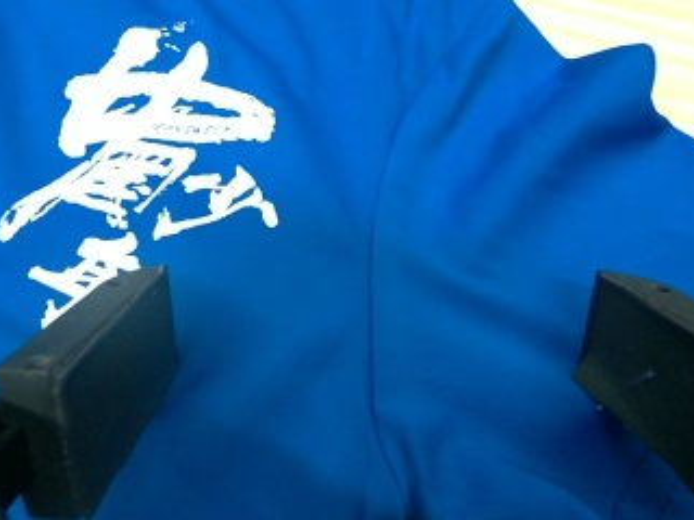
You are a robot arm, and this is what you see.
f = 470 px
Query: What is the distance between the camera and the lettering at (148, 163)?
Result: About 0.11 meters.
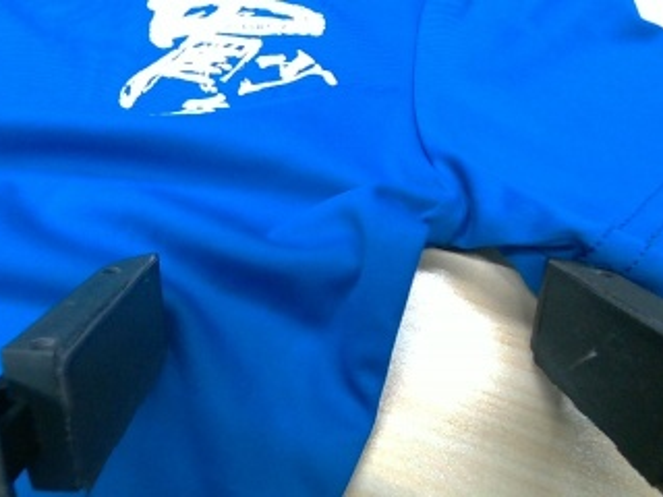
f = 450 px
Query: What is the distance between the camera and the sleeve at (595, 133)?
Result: About 0.11 meters.
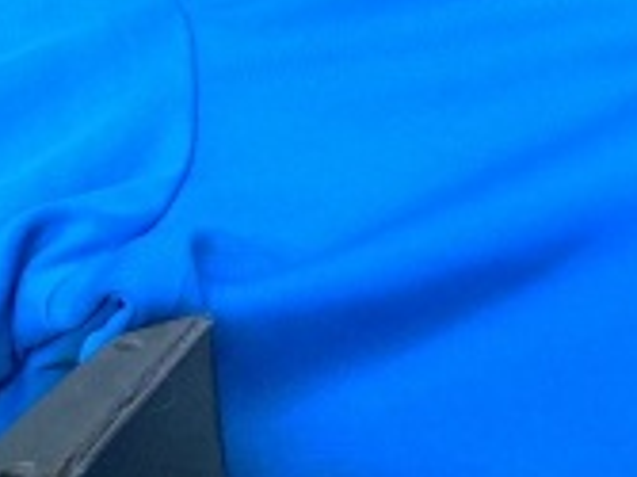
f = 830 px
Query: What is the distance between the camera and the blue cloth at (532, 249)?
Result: About 0.10 meters.
